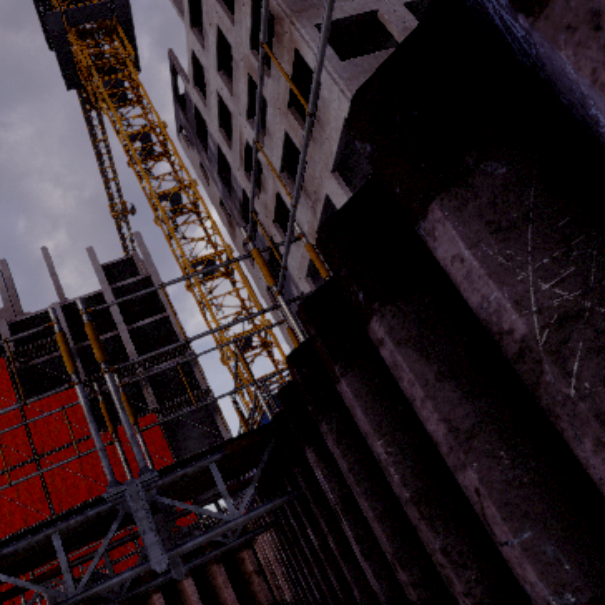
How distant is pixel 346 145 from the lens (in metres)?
22.3

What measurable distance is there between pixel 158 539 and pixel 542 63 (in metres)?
3.06

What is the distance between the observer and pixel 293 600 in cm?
597

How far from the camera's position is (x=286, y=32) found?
2186cm

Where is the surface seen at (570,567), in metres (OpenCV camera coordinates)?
(0.63, 0.63, 1.26)

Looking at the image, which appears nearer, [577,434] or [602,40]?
[602,40]

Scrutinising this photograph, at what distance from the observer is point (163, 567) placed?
2.94m

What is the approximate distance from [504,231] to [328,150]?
21729mm

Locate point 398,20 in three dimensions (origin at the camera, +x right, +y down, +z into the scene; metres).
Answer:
(3.61, -10.83, 21.96)

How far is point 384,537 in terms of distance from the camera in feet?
7.33

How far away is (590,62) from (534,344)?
49 centimetres

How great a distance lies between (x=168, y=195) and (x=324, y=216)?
10838 millimetres

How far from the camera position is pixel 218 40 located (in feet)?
95.7

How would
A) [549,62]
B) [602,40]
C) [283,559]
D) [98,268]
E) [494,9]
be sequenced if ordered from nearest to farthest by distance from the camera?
[602,40]
[549,62]
[494,9]
[283,559]
[98,268]

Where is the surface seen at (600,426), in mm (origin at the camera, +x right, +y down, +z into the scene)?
(526, 224, 968)

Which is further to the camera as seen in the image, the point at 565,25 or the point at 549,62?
the point at 549,62

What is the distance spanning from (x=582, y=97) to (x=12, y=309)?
1950 inches

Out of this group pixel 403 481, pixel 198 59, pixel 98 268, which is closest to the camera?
pixel 403 481

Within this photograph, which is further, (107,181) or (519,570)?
(107,181)

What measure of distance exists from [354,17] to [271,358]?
14.9 m

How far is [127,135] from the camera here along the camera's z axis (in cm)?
3216

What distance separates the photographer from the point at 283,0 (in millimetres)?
21737

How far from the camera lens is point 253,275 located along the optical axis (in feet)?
126
